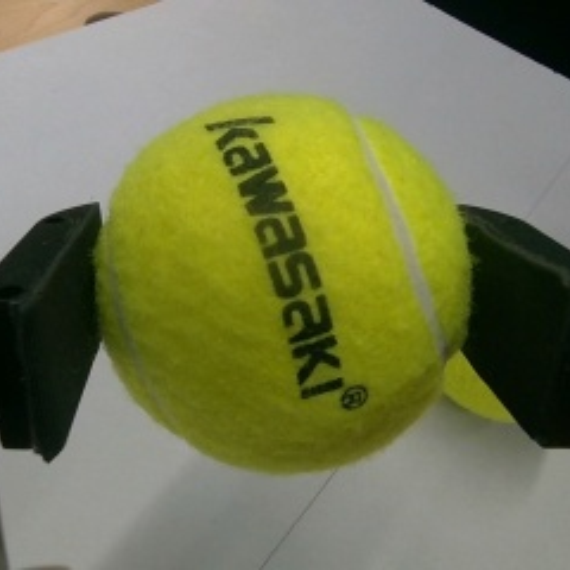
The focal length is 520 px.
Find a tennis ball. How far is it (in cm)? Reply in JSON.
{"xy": [281, 255], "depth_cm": 5.9}
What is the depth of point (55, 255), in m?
0.080
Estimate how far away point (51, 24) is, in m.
0.389
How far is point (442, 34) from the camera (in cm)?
44.8
